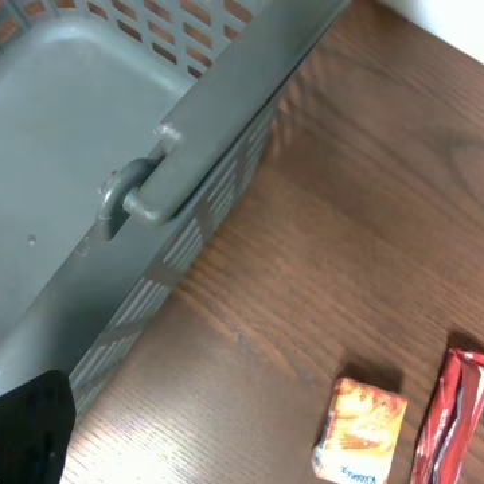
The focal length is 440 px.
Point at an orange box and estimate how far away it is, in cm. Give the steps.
Pixel: (351, 459)
Edge pixels: (327, 426), (394, 447)
Apparent size = sqrt((394 - 327)^2 + (447 - 426)^2) = 70 px
True size: about 5.2 cm
Distance = focal length * true size / apparent size = 440 * 5.2 / 70 = 32.7 cm
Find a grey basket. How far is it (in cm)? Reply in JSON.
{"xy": [6, 287], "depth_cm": 35.3}
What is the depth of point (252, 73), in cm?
17.6
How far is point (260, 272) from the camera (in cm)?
37.5
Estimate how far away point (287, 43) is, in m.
0.182
